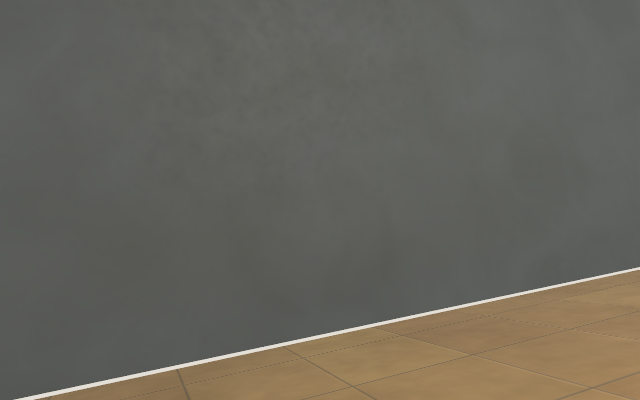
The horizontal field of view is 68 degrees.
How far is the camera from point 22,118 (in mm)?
1388

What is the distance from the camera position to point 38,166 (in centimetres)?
138.8

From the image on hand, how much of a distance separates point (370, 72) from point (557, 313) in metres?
1.074

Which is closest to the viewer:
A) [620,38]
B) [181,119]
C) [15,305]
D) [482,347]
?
[482,347]

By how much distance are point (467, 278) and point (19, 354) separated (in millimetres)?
1538

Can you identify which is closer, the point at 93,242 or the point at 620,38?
the point at 93,242

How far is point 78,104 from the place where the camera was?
144.7 cm

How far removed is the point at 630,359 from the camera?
99.1 centimetres

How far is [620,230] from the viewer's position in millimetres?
2242

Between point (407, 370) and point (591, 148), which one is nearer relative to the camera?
point (407, 370)

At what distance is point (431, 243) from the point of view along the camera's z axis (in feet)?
6.071

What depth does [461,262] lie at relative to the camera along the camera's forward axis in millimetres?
1891

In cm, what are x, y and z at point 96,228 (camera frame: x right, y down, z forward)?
(-67.1, 8.6, 142.5)

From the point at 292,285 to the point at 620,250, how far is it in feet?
5.315

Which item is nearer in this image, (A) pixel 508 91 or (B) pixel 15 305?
(B) pixel 15 305

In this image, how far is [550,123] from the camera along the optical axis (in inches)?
84.99

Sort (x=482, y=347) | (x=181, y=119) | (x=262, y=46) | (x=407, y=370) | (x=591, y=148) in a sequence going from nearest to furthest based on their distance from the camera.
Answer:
(x=407, y=370) < (x=482, y=347) < (x=181, y=119) < (x=262, y=46) < (x=591, y=148)

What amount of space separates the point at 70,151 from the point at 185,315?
607 mm

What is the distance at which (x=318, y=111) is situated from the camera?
174.0 centimetres

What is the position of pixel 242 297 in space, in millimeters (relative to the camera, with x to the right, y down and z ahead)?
(-255, 320, 1559)

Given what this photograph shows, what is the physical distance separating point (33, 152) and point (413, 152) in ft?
4.264

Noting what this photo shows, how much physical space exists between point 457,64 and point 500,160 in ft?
1.464

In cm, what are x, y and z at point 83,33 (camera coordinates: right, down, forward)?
(-73.6, -51.8, 147.7)
